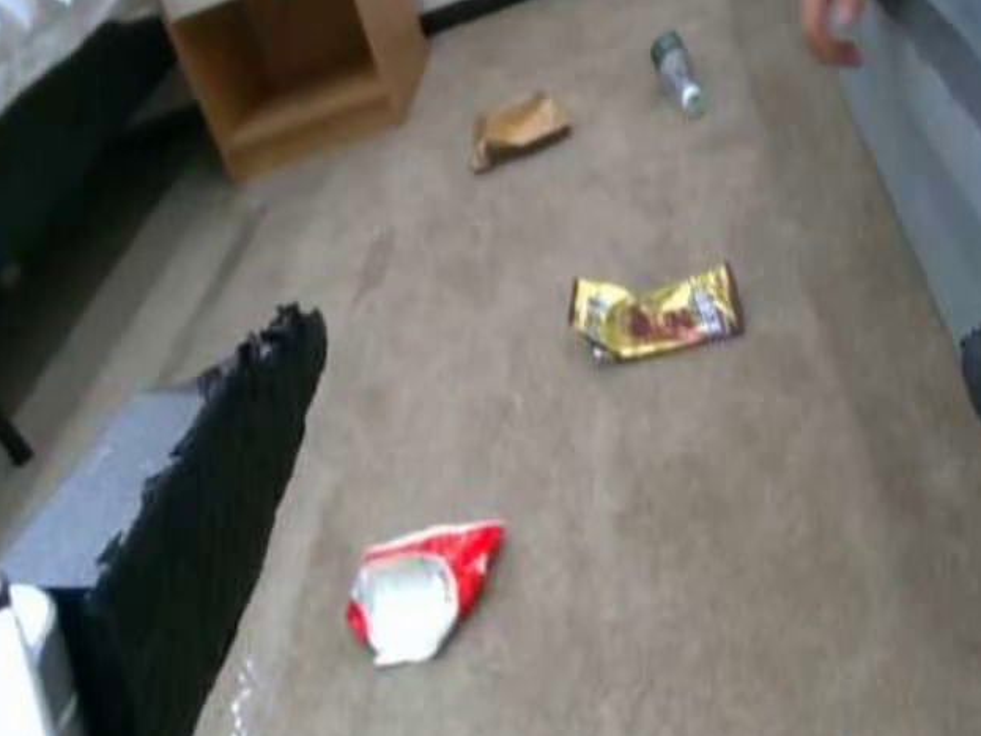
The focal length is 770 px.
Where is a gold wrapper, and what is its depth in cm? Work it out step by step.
Location: (657, 314)
Endpoints: (570, 323), (739, 305)
Size in the image = sqrt((739 - 570)^2 + (323 - 305)^2) = 170 px
Actual size: about 19.8 cm
Depth = focal length * actual size / size in the image = 770 * 19.8 / 170 = 89.7 cm
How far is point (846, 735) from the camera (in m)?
0.56
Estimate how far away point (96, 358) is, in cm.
131.9
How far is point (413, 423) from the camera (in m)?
0.95
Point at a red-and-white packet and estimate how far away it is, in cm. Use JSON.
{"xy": [422, 587], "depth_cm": 73.3}
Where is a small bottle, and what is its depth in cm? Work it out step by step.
Location: (679, 71)
Endpoints: (661, 34), (693, 113)
Size in the image = sqrt((693 - 661)^2 + (113 - 34)^2) = 85 px
Actual size: about 14.3 cm
Depth = focal length * actual size / size in the image = 770 * 14.3 / 85 = 129.5 cm
